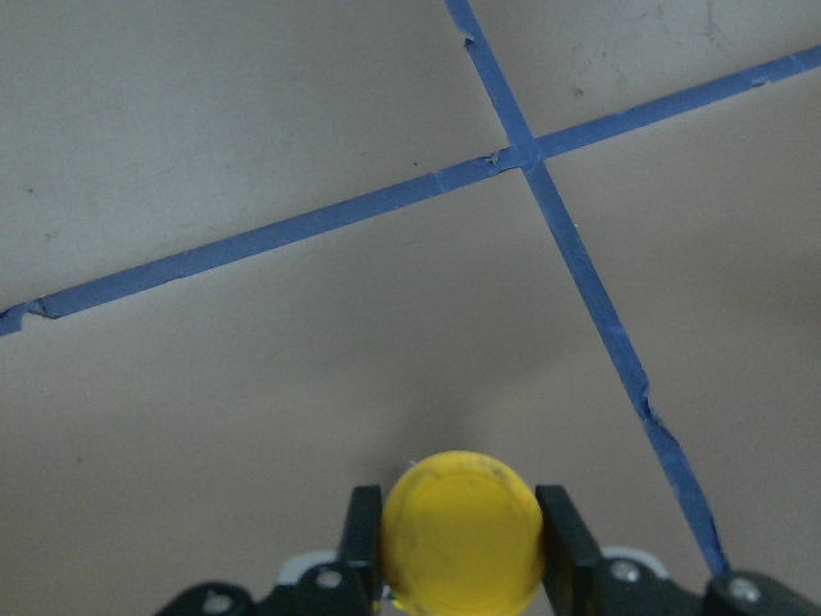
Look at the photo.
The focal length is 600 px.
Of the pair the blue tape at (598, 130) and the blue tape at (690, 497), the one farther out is the blue tape at (598, 130).
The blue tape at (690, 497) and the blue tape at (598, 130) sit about 15.0 centimetres from each other.
